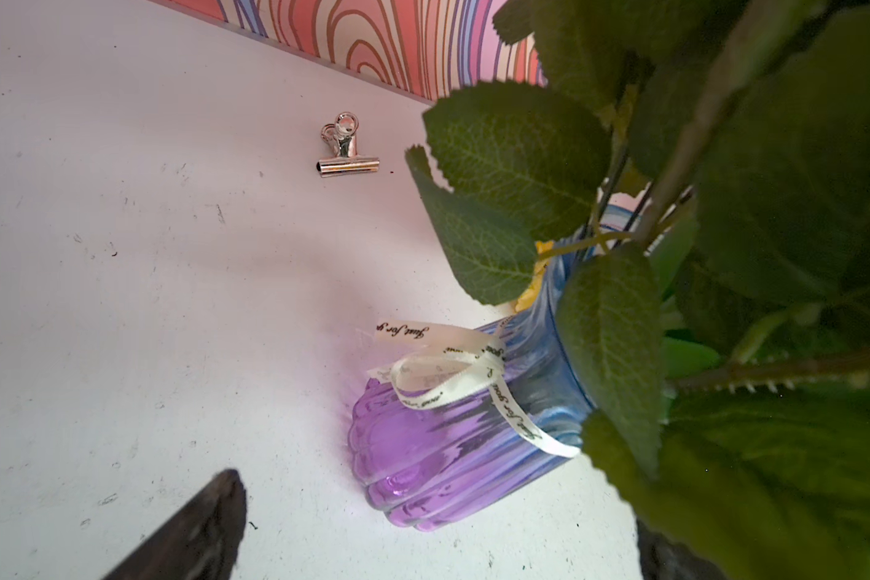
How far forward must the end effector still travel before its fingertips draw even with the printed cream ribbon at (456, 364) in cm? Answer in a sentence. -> I'd say 8cm.
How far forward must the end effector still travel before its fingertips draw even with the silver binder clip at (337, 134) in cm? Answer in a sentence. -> I'd say 35cm.
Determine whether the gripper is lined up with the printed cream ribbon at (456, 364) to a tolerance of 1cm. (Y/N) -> N.
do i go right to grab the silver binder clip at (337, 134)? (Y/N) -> N.
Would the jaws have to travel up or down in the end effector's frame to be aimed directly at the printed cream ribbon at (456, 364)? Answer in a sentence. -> The gripper should go down.
